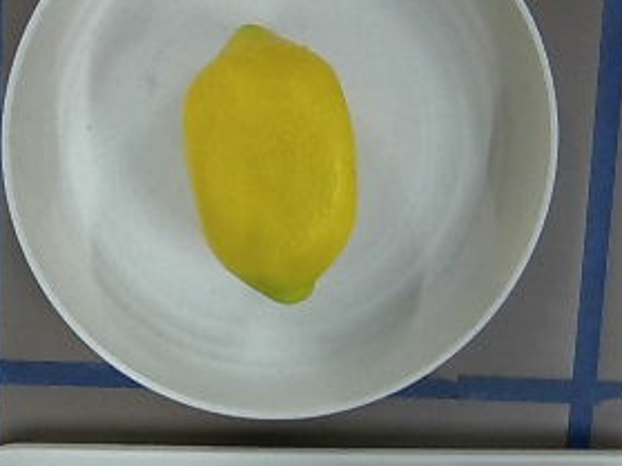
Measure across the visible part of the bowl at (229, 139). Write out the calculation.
Real size ≈ 19.7 cm
Edges: (3, 139), (556, 139)
Size in pixels = 556 − 3 = 553 px
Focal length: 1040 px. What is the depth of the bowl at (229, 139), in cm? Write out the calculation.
Distance = focal length × real size ÷ size in pixels = 1040 × 19.7 ÷ 553 = 37.0 cm
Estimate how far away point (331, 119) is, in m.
0.354
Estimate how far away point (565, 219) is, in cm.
40.3
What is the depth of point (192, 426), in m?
0.410
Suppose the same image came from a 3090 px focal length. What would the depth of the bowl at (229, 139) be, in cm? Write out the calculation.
Distance = focal length × real size ÷ size in pixels = 3090 × 19.7 ÷ 553 = 110.1 cm
